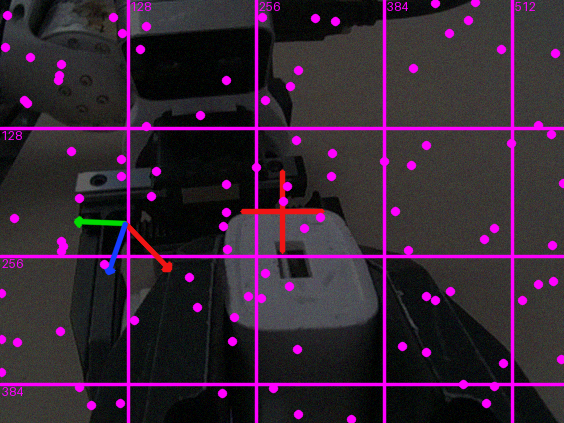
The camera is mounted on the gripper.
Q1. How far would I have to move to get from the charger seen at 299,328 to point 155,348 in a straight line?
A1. 2 cm

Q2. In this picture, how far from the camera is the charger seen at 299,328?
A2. 7 cm

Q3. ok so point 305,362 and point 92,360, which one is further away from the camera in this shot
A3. point 92,360

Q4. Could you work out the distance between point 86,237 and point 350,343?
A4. 12 cm

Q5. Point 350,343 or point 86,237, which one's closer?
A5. point 350,343

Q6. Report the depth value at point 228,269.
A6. 8 cm

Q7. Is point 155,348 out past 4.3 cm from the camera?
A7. yes

